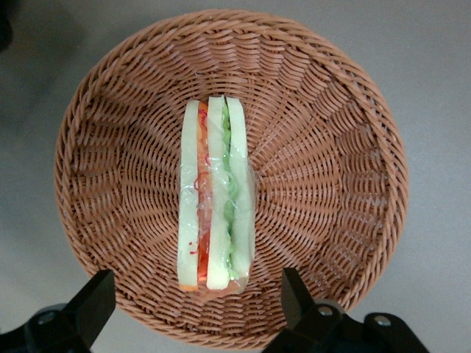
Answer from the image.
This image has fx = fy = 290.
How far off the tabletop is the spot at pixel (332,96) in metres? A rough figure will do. 0.04 m
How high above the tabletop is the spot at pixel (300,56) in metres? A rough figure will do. 0.05 m
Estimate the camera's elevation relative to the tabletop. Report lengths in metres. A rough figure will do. 0.28 m
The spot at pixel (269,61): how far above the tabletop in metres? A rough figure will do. 0.03 m
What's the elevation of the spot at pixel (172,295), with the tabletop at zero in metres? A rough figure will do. 0.03 m
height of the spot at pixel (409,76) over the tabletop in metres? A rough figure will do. 0.00 m
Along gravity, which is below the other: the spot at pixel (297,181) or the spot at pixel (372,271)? the spot at pixel (297,181)
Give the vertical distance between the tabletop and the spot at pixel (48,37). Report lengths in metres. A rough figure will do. 0.00 m
